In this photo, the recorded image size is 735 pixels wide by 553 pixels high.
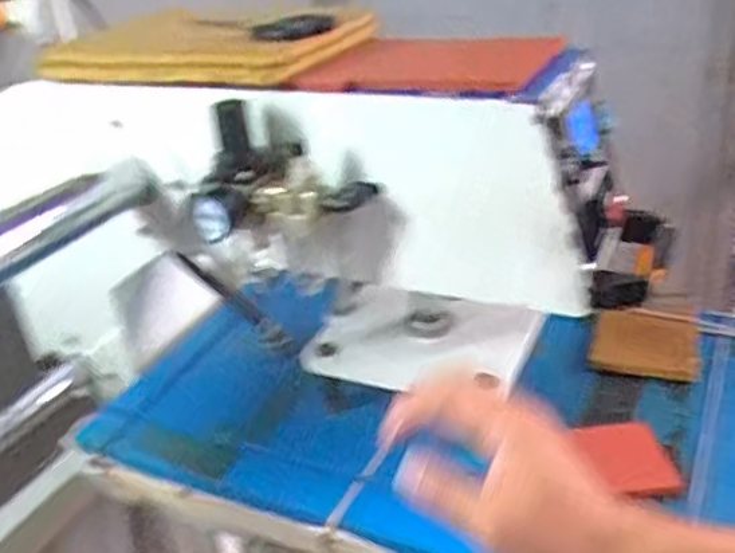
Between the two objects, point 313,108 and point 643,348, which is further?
point 643,348

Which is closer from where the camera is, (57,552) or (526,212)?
(526,212)

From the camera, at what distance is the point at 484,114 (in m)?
0.510

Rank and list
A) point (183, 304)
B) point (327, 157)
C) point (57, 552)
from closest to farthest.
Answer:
point (327, 157) < point (183, 304) < point (57, 552)

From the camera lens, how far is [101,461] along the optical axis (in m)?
0.720

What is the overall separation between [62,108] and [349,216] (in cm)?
29.6

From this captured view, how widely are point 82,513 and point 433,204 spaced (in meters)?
0.909

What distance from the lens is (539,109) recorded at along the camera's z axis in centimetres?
50.3

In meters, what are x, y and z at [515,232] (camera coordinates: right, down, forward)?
(0.106, -0.031, 0.539)

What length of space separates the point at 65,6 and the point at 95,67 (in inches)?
11.71

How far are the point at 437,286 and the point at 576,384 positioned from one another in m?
0.202

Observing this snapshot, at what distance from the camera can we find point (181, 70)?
0.599 meters

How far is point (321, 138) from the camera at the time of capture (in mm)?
588

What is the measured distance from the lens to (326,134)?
58.3 centimetres

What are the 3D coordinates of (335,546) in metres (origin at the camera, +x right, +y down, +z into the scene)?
(-0.026, 0.221, 0.615)

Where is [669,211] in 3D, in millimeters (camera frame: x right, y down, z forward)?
(948, -204, 2357)

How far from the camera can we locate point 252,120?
1.938ft

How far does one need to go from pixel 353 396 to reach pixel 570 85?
0.332 metres

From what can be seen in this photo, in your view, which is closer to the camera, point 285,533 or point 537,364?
point 285,533

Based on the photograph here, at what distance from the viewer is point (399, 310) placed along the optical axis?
717mm

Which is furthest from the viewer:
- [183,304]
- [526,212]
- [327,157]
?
[183,304]

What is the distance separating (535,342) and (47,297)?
1.785 feet

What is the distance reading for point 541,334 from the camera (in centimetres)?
71.5
